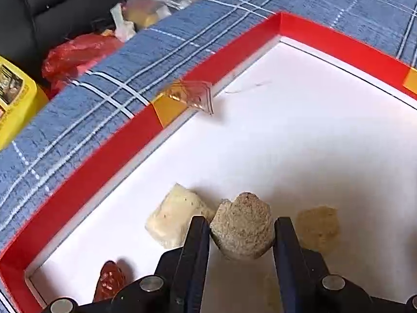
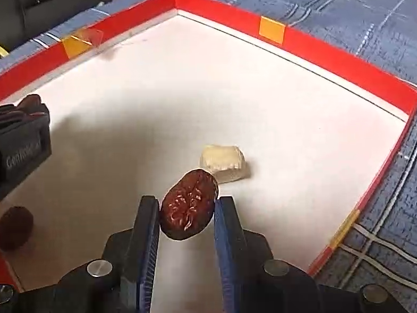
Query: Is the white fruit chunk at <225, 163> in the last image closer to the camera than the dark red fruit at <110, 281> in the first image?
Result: No.
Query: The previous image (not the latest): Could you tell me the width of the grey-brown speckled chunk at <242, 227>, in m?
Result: 0.024 meters.
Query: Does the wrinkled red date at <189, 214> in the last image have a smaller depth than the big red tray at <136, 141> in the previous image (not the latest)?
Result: Yes.
